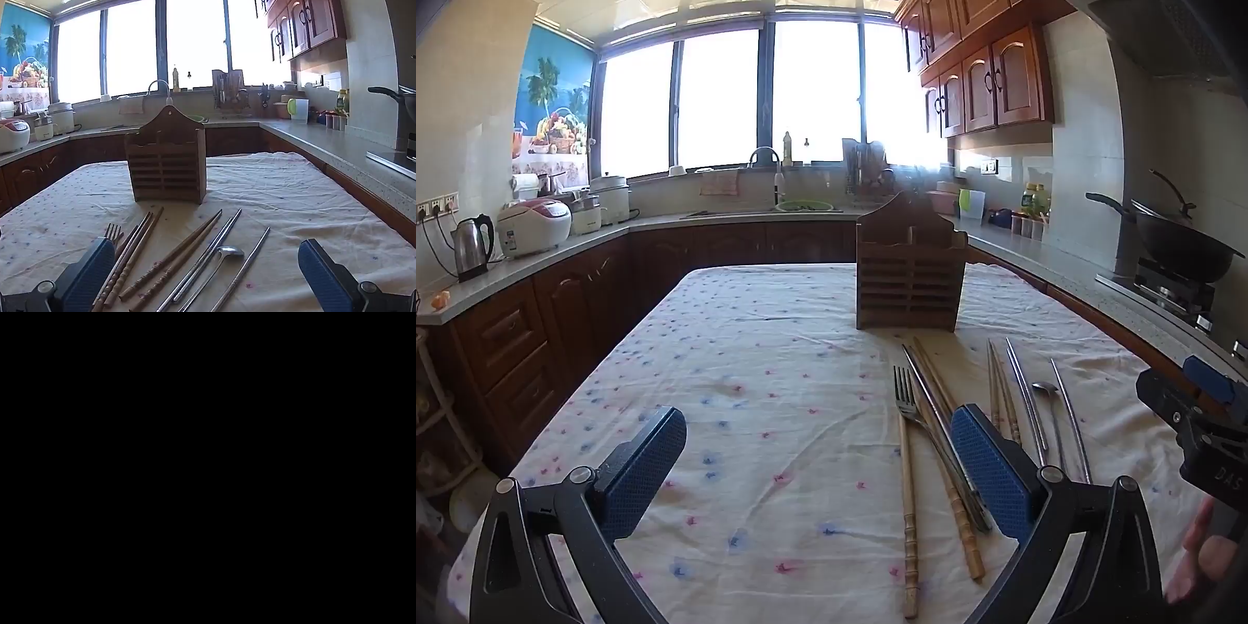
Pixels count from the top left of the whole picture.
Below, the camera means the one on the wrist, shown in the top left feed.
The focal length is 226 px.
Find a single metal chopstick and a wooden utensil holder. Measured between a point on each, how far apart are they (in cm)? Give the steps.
Single metal chopstick: pixel (233, 284), depth ≈ 21.8 cm
Wooden utensil holder: pixel (167, 158), depth ≈ 41.2 cm
Difference in the image plane ≈ 17.7 cm
Depth difference = 41.2 − 21.8 = 19.4 cm
Total distance = √(difference in the image plane² + depth difference²) = √(17.7² + 19.4²) = 26.3 cm
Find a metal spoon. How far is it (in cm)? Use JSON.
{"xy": [200, 290], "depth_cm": 21.4}
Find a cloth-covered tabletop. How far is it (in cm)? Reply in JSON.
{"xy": [273, 180], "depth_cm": 52.6}
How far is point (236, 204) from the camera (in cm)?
41.7
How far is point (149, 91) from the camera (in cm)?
174.4
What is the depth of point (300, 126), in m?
1.160
